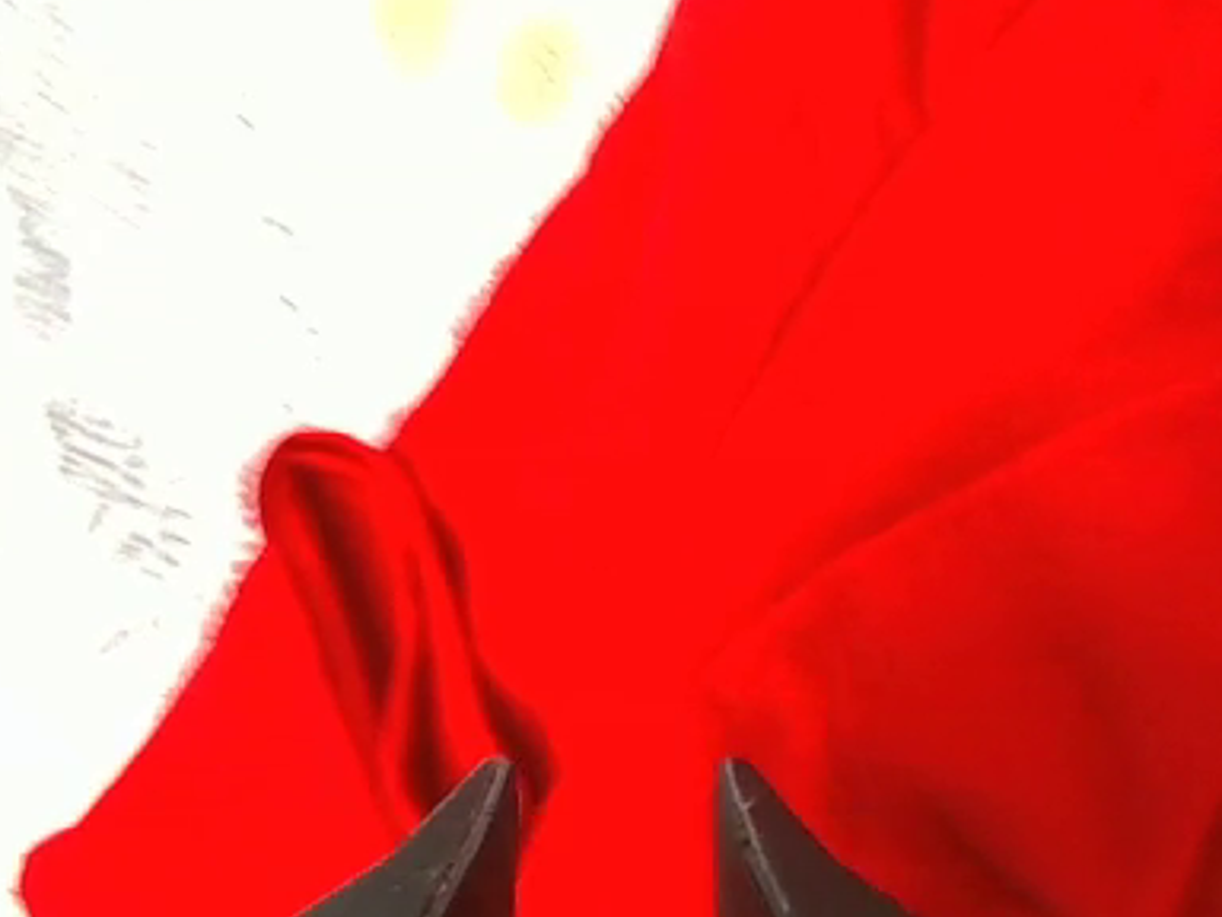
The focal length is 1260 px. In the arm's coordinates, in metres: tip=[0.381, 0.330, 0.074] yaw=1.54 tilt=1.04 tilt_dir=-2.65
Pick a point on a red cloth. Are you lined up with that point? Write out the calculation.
Red cloth: pixel (1051, 402)
Going straight down, the gripper lands at: (826, 747)
Offset right in the image ≈ 0.034 m
Offset up in the image ≈ 0.049 m
Image right, in the arm's axes = (cos(yaw), sin(yaw)) = (cos(1.54), sin(1.54)) = (0.031, 1.000)
Image up, in the arm's axes = (-sin(yaw), cos(yaw)) = (-1.000, 0.031)
Move = offset right × image right + offset up × image up = 0.034 × (0.031, 1.000) + 0.049 × (-1.000, 0.031) = (-0.048, 0.036) m
Target = tip + move = (0.381, 0.330) + (-0.048, 0.036) = (0.333, 0.366) m
Length of the move = √((-0.048)² + 0.036²) = 0.060 m
Lined up (within 0.02 m)? 0.060 ≥ 0.02, so no
